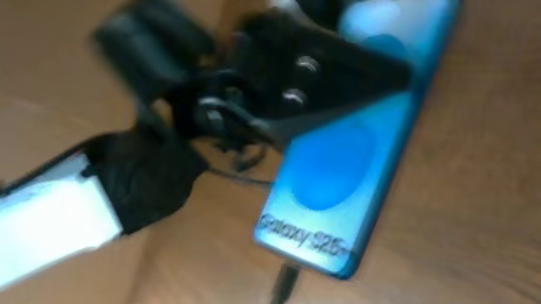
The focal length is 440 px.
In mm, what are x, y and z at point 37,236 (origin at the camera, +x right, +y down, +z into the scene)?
(-151, 55, 281)

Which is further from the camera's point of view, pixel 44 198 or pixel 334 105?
pixel 44 198

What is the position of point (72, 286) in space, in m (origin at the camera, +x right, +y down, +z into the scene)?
(-0.414, 0.283, 0.906)

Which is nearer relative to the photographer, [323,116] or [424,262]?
[323,116]

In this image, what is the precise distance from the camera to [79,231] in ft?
0.96

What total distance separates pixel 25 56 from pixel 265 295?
587 mm

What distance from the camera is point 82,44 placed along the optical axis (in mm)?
817

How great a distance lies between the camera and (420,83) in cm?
20.3

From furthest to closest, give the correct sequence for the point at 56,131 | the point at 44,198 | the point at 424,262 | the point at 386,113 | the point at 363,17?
the point at 56,131, the point at 424,262, the point at 44,198, the point at 363,17, the point at 386,113

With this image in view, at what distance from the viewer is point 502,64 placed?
0.38m

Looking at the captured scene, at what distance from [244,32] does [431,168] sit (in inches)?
9.69

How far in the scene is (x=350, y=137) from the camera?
8.59 inches

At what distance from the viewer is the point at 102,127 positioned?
0.85 metres

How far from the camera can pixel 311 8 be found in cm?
27.5

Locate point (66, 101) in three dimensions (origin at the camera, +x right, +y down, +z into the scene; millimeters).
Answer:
(-377, -93, 816)

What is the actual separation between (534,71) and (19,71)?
77.3 centimetres

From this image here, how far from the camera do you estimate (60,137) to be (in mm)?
818

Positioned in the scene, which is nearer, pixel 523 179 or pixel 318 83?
pixel 318 83

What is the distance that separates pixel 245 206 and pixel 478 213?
0.37 meters

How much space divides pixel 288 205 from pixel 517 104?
0.787 ft

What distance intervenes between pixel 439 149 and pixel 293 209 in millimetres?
233

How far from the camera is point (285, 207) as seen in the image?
234 millimetres

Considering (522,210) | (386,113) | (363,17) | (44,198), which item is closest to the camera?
(386,113)
